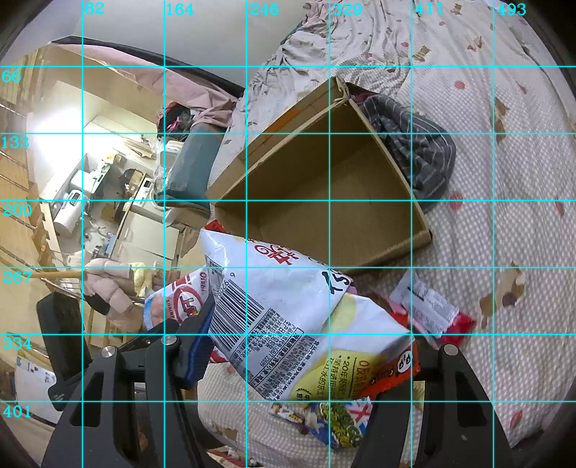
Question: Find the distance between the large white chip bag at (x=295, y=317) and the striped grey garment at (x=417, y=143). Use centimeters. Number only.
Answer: 27.4

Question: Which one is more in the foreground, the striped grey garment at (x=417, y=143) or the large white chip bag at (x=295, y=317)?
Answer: large white chip bag

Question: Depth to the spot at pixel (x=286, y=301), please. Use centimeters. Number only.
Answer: 7.3

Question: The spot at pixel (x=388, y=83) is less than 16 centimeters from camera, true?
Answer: no

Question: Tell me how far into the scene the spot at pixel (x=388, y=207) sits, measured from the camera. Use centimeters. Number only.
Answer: 26.9

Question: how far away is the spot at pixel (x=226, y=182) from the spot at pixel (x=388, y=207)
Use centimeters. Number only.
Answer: 30.6

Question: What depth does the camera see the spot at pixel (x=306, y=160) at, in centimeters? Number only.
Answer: 31.5

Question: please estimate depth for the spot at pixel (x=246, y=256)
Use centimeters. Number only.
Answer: 8.6

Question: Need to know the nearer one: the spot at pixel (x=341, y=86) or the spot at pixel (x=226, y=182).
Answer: spot at pixel (x=341, y=86)

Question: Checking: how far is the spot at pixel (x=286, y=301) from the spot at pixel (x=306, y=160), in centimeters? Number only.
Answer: 28.1

